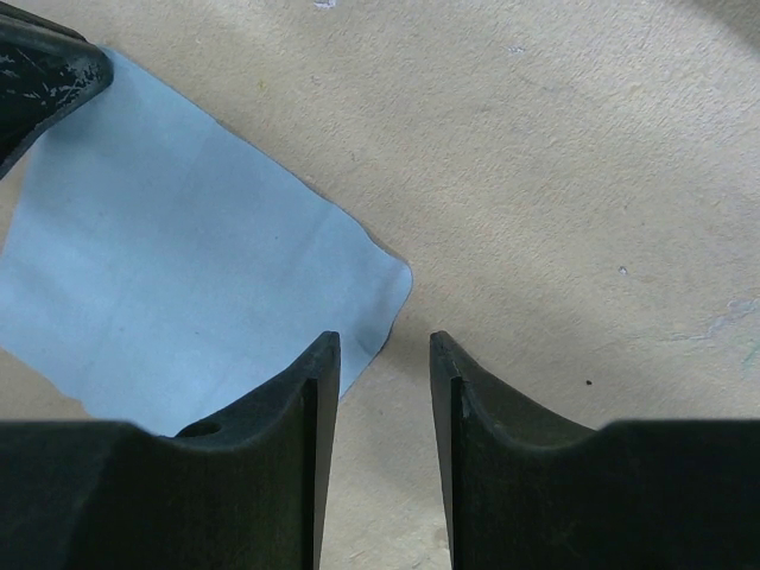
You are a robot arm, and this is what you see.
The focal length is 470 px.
**so is the light blue cloth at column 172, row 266 left of the tool tip or what**
Yes

**The light blue cloth: how far in front of the fingers, along the direction the hand points? I need it in centimetres.**
3.1 cm

